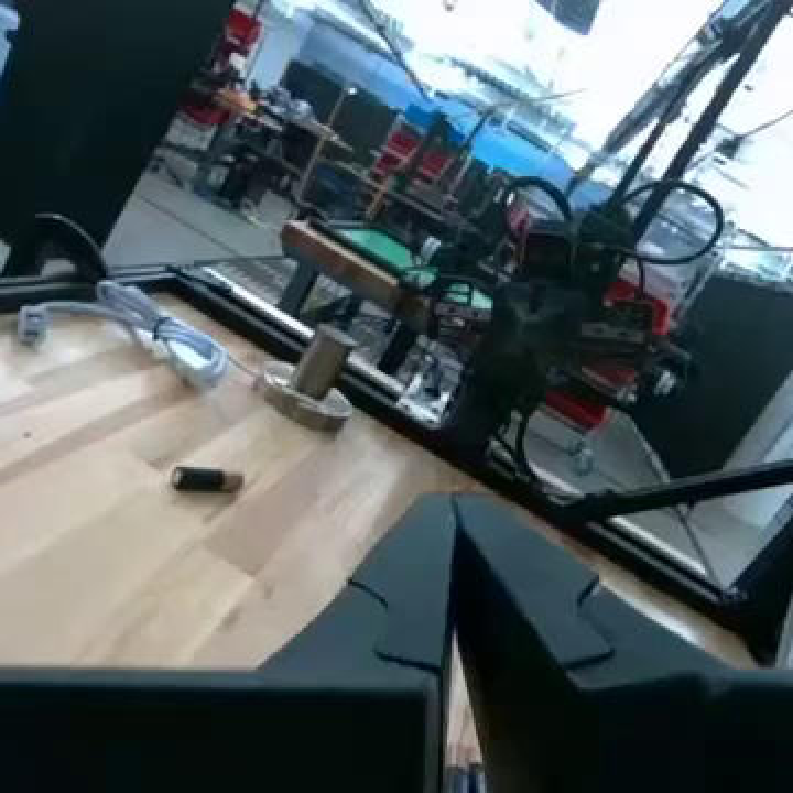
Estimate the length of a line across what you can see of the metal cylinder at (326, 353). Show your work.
Actual size ≈ 7.1 cm
Edges: (303, 396), (339, 330)
Apparent size = sqrt((339 - 303)^2 + (396 - 330)^2) = 75 px
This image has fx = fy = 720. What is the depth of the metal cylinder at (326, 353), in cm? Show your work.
Distance = focal length * actual size / apparent size = 720 * 7.1 / 75 = 68.2 cm
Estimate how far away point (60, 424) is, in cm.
44.6
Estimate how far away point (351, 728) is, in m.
0.035
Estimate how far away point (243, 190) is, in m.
5.254
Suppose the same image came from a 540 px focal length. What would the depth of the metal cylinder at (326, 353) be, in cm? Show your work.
Distance = focal length * actual size / apparent size = 540 * 7.1 / 75 = 51.1 cm
